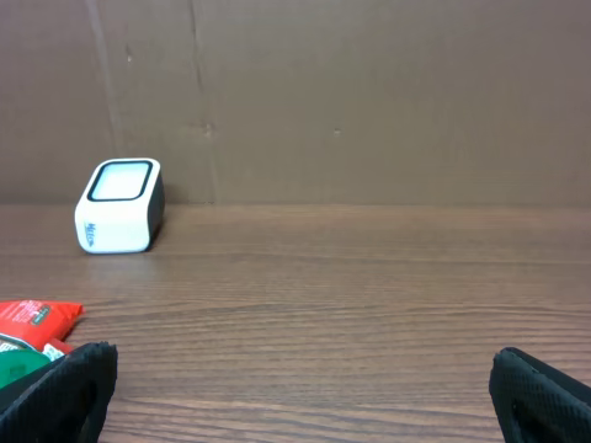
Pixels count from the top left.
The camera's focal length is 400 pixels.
Before approaching the green lid seen at (0, 368), the arm must first move 174 mm to the left and 102 mm down.
In the pointing direction, the distance still to close between the jaws and the green lid seen at (0, 368) is 99 mm.
